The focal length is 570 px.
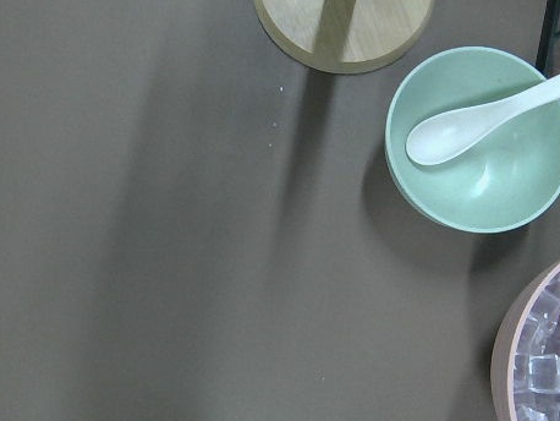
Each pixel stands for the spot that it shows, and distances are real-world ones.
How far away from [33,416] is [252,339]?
16.7 cm

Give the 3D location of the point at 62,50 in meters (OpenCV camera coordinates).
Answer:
(-0.171, -0.126, 0.452)

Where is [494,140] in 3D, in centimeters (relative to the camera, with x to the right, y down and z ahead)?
(16.6, -5.4, 44.3)

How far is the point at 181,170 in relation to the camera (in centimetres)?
44.1

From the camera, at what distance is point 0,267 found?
16.47 inches

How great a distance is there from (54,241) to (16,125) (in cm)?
9.6

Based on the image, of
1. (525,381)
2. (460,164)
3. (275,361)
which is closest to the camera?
(525,381)

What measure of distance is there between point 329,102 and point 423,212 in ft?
0.41

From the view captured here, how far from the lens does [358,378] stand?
0.42m

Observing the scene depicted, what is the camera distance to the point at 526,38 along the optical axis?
48.0 cm

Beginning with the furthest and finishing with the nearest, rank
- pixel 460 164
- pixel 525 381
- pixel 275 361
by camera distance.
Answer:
pixel 460 164, pixel 275 361, pixel 525 381

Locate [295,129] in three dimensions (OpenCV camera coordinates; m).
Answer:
(0.012, -0.064, 0.453)

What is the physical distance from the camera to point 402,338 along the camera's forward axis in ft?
1.41

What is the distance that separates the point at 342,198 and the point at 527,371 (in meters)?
0.18

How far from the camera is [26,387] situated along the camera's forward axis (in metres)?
0.40

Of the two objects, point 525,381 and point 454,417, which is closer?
point 525,381

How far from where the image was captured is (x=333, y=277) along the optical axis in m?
0.43

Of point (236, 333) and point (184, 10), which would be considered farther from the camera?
point (184, 10)

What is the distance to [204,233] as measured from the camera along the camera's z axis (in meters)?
0.43

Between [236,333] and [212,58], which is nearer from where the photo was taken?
[236,333]

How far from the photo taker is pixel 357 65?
1.508ft

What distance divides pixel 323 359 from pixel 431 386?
0.277ft

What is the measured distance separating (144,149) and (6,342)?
0.575 feet
